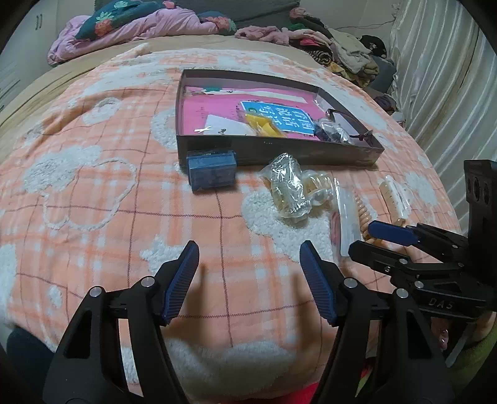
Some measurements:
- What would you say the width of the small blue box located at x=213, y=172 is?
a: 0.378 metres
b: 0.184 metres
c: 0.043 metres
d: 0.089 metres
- c
